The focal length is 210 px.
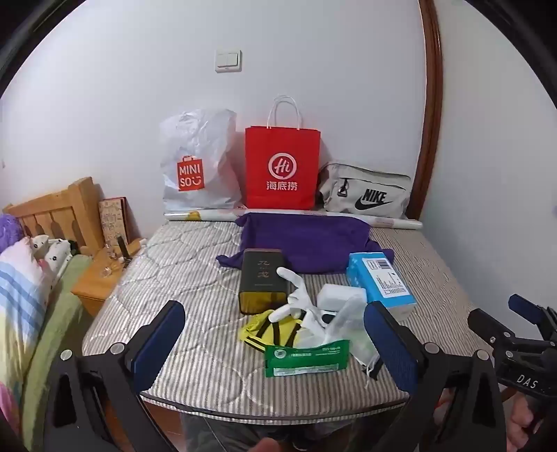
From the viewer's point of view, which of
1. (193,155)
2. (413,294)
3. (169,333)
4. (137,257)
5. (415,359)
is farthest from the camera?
(193,155)

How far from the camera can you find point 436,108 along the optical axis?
552 mm

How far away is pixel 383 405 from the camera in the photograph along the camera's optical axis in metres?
0.226

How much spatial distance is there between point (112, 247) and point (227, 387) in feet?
2.542

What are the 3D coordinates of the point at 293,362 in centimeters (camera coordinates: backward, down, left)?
(-27.5, 17.6, -2.6)

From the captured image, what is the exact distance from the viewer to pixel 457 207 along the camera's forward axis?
57.0 centimetres

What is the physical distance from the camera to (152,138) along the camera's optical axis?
64.0 cm

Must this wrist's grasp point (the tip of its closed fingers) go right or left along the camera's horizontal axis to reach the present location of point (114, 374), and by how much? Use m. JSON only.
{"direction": "left", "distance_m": 0.057}

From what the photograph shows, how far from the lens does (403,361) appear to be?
0.206 feet

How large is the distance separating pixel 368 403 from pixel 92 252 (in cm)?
113.0

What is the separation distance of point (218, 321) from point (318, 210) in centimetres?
53.3

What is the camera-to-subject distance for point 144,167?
698 millimetres

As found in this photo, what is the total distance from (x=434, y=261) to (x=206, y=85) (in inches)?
36.92

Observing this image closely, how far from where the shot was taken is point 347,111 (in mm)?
636

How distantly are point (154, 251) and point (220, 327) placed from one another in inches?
11.96

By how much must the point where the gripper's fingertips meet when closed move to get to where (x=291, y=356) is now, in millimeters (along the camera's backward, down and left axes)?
(-145, 130, -24)

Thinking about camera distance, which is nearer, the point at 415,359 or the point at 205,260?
the point at 415,359

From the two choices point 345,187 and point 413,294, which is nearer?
point 413,294

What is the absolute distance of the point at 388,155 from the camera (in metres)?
0.726

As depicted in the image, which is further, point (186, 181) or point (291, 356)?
point (186, 181)

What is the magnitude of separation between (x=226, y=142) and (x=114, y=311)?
524mm

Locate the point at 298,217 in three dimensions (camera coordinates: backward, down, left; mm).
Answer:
(-623, -71, -67)

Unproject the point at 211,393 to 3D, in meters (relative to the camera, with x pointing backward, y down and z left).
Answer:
(-0.238, 0.216, 0.090)

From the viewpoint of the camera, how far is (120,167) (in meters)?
0.682

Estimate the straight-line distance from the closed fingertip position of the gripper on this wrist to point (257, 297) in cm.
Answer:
22.1

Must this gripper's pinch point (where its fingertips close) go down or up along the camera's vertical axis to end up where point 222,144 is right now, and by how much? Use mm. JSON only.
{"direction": "up", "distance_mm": 313}

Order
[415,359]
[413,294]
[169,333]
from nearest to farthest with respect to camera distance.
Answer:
1. [415,359]
2. [169,333]
3. [413,294]
